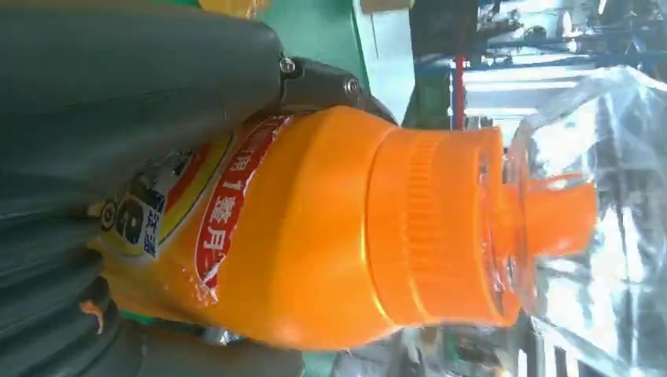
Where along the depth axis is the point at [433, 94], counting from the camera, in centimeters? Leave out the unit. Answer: 260.5
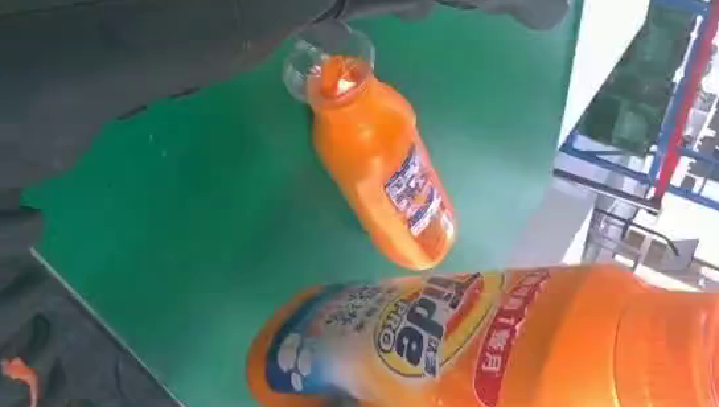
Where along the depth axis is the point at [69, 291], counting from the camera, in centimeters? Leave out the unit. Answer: 29.9
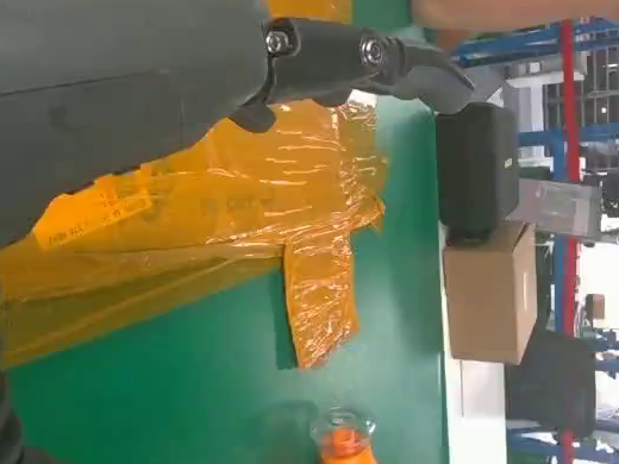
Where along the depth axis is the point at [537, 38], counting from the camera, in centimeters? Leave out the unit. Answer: 241.6
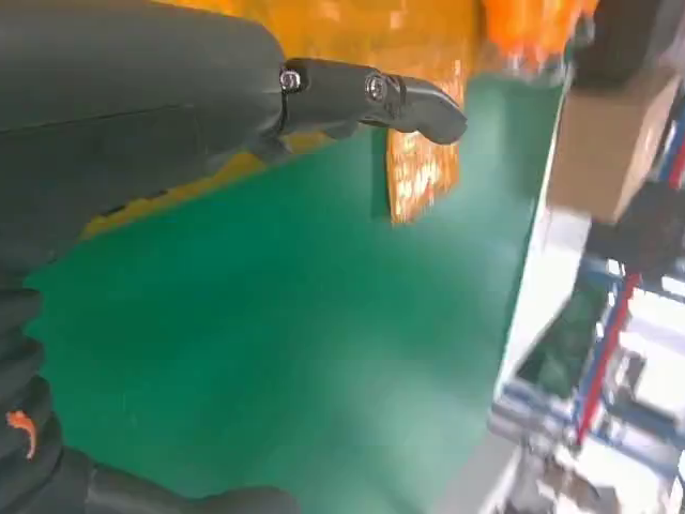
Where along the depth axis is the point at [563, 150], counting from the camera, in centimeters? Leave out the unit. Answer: 73.6
